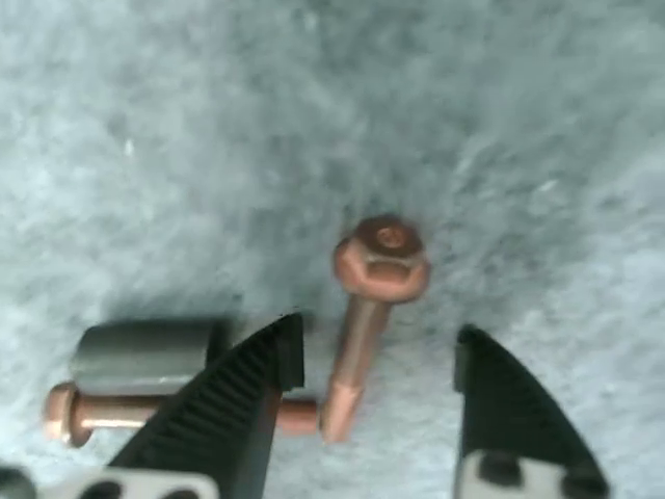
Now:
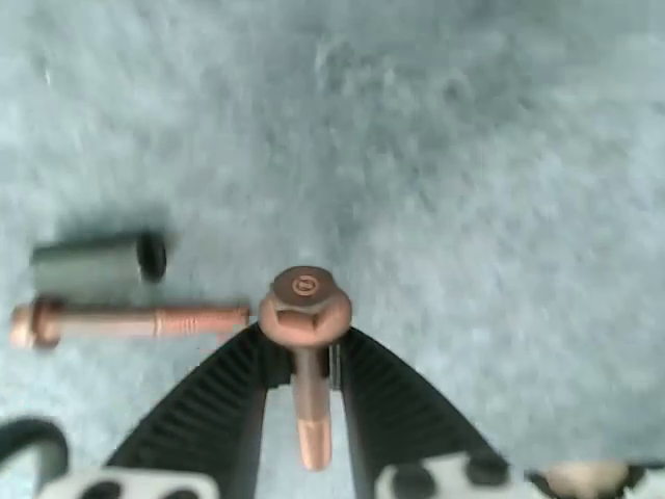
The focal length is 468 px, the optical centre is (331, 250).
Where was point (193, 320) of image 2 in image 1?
hidden
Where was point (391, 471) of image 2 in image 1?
on the gripper
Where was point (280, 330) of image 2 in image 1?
moved
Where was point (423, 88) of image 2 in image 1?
[587, 201]
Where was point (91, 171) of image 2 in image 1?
[159, 251]
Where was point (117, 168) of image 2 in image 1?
[190, 252]
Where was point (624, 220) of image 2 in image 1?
out of view
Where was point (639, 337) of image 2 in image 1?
out of view
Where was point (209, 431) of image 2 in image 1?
on the gripper
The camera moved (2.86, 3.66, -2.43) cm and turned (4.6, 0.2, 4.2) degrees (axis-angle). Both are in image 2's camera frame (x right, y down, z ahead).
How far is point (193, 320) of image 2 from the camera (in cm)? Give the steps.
Same point in image 1: hidden, so can't triangulate
Depth by eye ≈ 15.9 cm
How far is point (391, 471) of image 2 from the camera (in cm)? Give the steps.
Same point in image 1: it moves with the camera, so can't triangulate
Depth by eye ≈ 8.0 cm
